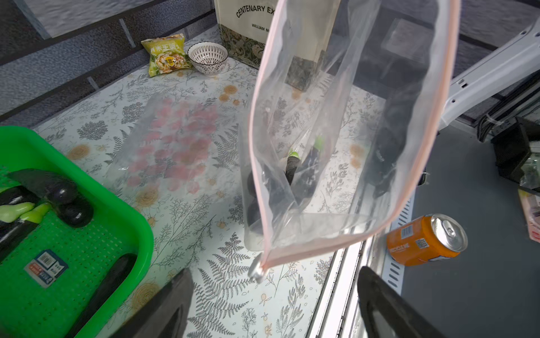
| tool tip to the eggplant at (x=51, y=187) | 0.389 metres |
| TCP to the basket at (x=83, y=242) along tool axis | 0.175 metres |
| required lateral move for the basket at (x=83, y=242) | Left |
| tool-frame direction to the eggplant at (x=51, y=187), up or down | Down |
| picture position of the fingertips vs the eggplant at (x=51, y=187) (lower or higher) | Lower |
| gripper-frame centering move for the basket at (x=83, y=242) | Left: 0.327 metres, then down: 0.167 metres |
